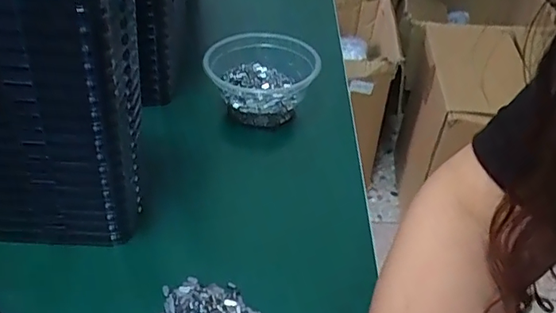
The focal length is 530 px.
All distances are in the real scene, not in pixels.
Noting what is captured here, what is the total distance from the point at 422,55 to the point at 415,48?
0.032 m

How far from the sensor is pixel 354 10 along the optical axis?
5.888ft

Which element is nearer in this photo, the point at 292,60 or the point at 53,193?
the point at 53,193

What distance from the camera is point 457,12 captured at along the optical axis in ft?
6.734

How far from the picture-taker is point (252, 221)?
0.626 metres

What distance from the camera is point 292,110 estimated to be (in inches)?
20.91

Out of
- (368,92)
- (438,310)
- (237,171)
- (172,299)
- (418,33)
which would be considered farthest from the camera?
(418,33)

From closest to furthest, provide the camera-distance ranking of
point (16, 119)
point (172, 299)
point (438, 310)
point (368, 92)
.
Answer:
point (438, 310) → point (16, 119) → point (172, 299) → point (368, 92)

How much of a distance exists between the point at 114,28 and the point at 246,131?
22.7 centimetres

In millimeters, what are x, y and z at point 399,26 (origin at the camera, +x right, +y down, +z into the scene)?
(376, -401, 1648)

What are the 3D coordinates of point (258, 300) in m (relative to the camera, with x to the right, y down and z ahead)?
(-0.024, 0.177, 0.657)

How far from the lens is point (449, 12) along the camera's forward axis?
203.0 cm

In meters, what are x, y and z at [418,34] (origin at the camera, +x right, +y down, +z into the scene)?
(0.446, -0.388, 1.699)

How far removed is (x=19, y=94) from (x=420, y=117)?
1267 mm

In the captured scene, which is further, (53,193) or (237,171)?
(237,171)

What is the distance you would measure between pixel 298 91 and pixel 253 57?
91mm

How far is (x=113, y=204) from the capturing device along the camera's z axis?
38.0 centimetres

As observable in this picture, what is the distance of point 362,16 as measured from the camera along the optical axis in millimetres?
1819

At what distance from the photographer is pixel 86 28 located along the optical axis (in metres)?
0.292

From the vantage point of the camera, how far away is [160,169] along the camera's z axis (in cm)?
51.0

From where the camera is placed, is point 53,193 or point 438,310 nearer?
point 438,310

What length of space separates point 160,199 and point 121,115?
0.198 m

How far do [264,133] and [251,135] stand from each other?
0.013 metres
